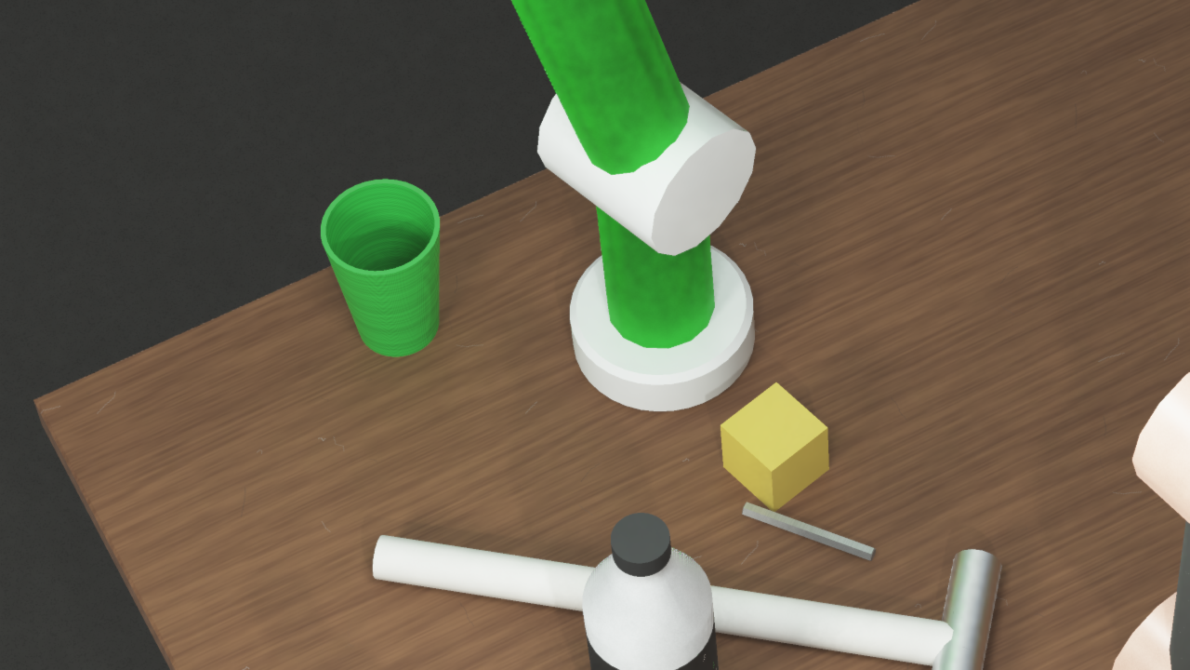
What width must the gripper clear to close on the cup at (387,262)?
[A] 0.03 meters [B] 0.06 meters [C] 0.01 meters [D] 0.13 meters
[B] 0.06 meters
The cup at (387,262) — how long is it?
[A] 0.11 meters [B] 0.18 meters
[A] 0.11 meters
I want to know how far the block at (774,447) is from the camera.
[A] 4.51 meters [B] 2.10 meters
[B] 2.10 meters
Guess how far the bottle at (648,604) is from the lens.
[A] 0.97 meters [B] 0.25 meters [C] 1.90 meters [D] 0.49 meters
[C] 1.90 meters
